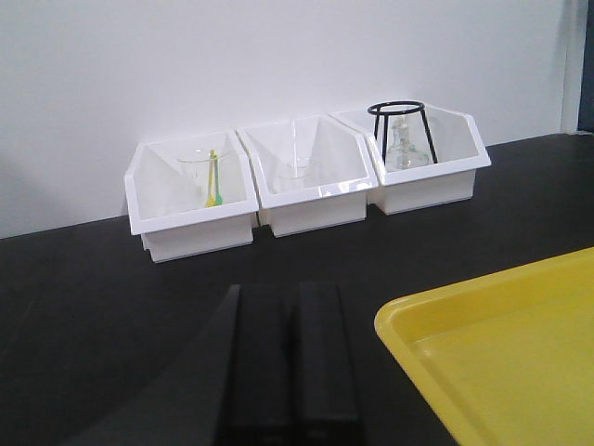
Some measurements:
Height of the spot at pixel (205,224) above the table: 2 inches.
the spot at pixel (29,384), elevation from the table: 0 inches.
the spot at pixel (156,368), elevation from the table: 0 inches.
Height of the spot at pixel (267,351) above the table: 8 inches.
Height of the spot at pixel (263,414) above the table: 8 inches.
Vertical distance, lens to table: 10 inches.
